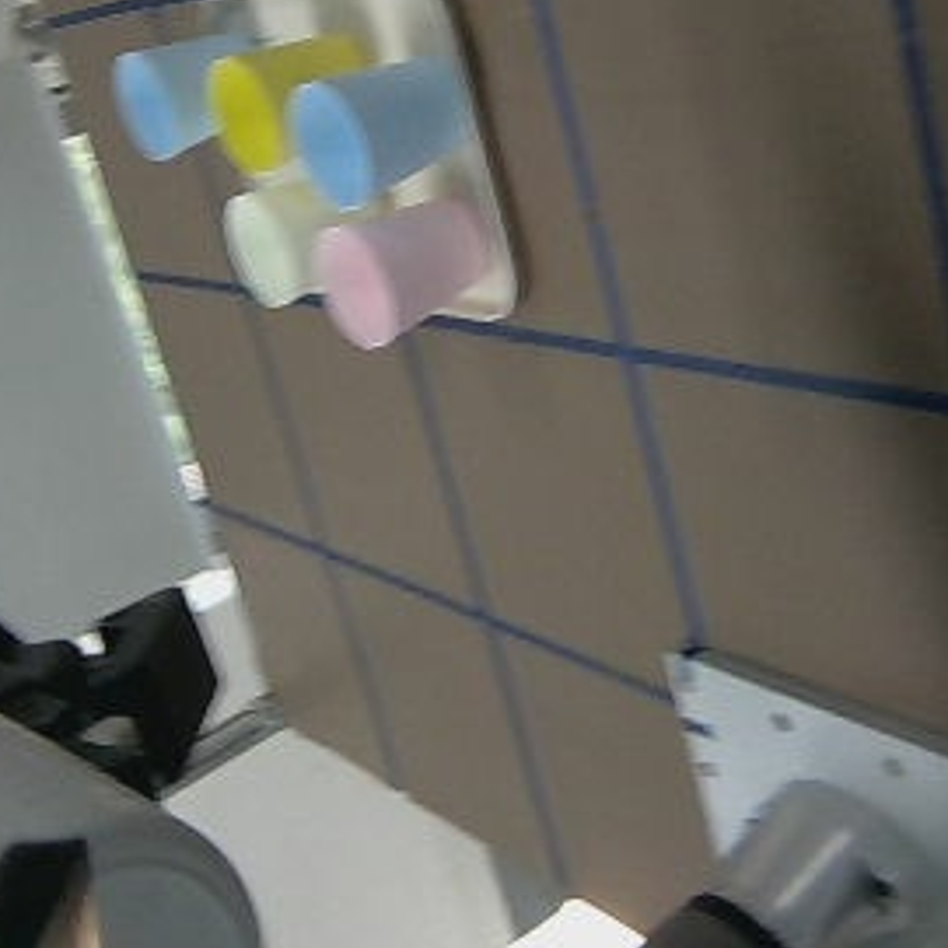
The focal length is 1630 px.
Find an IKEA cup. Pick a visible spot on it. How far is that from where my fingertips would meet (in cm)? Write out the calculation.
Where the fingertips would meet: at (578, 865), depth ~ 16.0 cm
IKEA cup: at (376, 124), depth ~ 89.8 cm
Forward = object depth - fingertip depth = 89.8 - 16.0 = 73.8 cm
Right of the fingertips ~ -5.7 cm
Down from the fingertips ~ -14.4 cm
Straight-line distance = sqrt(forward**2 + right**2 + down**2) = sqrt(73.8**2 + (-5.7)**2 + (-14.4)**2) = 75.4 cm
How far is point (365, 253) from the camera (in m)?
0.94
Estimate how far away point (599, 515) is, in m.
1.00
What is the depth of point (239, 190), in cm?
123.9
